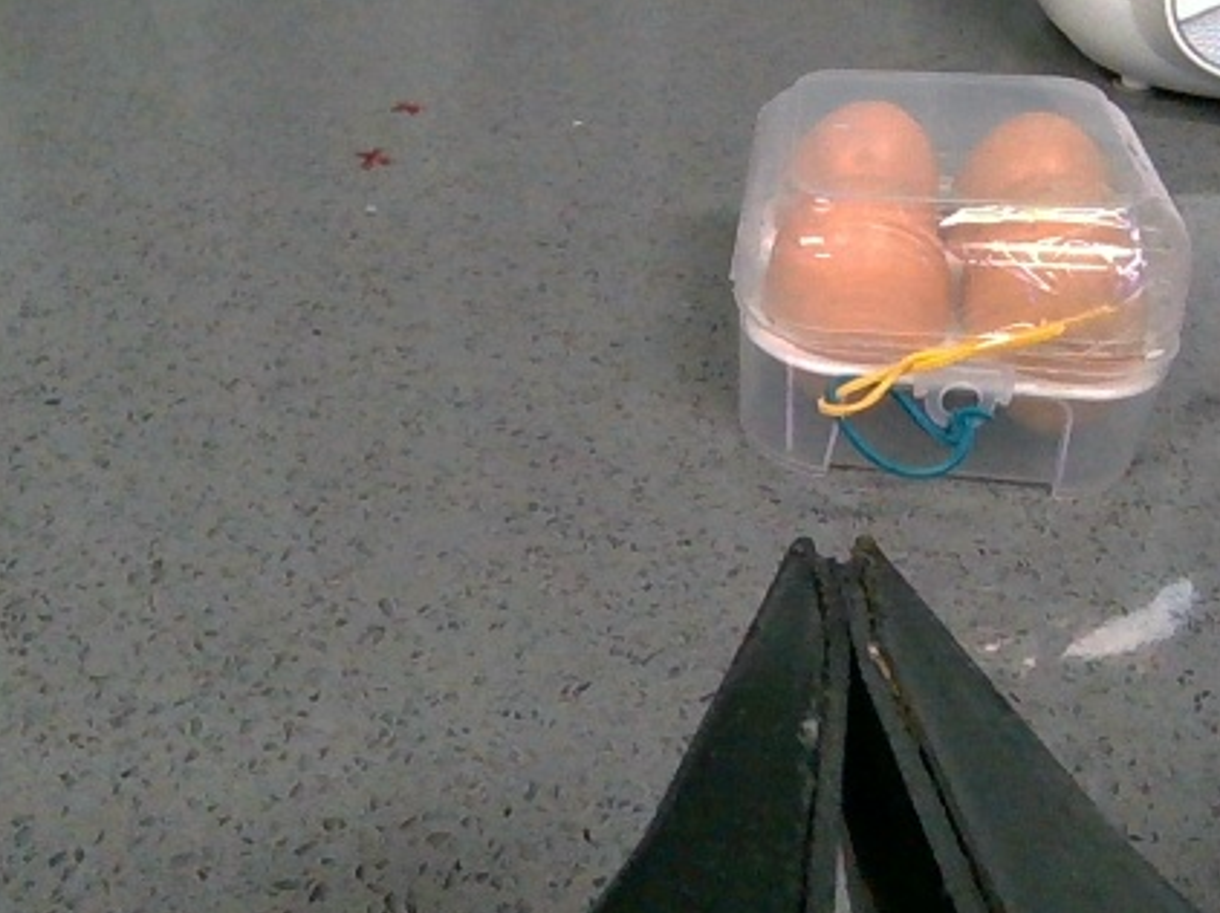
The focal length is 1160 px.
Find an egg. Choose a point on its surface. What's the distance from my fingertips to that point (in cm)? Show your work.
Where the fingertips would meet: pixel (813, 581), depth ≈ 10.2 cm
Egg: pixel (860, 278), depth ≈ 24.6 cm
Forward = object depth − fingertip depth = 24.6 − 10.2 = 14.4 cm
Right of the fingertips ≈ 2.3 cm
Down from the fingertips ≈ -3.4 cm
Straight-line distance = √(forward² + right² + down²) = √(14.4² + 2.3² + (-3.4)²) = 15.0 cm
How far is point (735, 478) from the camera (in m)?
0.266
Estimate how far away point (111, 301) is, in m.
0.317
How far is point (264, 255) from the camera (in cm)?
34.1
